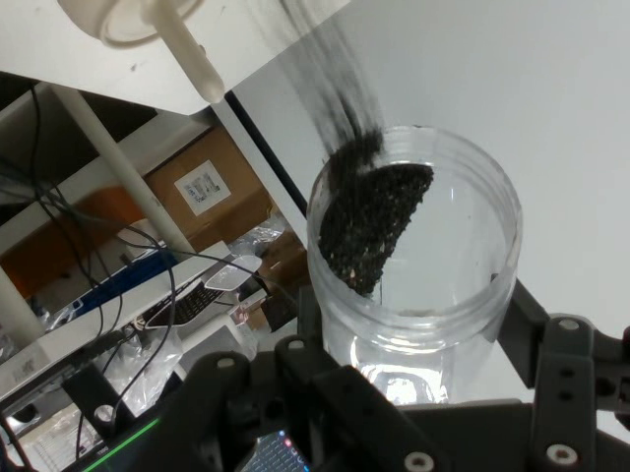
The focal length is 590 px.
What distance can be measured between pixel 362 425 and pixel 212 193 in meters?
1.318

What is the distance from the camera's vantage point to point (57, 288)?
128.8 centimetres

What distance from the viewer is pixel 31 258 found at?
1.285m

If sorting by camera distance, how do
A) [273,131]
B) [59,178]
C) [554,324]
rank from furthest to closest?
[59,178]
[273,131]
[554,324]

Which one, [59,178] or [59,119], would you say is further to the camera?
[59,178]

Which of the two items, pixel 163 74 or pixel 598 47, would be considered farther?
pixel 598 47

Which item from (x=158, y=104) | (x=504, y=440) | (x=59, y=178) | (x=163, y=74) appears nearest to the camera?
(x=504, y=440)

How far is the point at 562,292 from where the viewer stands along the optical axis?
1.123 metres

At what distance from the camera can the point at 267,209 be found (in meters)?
1.377

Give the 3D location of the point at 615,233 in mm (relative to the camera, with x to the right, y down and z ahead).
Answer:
(523, -3, 1050)

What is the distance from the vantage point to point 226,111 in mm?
1213

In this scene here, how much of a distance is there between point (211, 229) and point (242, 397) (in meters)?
1.294

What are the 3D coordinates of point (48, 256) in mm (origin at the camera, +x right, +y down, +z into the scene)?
(-571, 44, 1283)

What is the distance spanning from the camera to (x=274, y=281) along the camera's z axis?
1.788m

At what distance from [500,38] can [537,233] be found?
13.98 inches

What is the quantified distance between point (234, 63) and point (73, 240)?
2.333 ft

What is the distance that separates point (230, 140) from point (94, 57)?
0.860 meters

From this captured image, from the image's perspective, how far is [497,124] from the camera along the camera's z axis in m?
1.064

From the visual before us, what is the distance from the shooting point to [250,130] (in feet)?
3.232

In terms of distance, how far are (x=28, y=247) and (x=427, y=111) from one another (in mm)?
879

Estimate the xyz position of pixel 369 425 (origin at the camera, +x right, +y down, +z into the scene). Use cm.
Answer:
(0.9, 3.2, 10.2)

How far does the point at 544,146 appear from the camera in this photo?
1046 millimetres

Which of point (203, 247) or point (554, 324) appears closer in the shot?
point (554, 324)
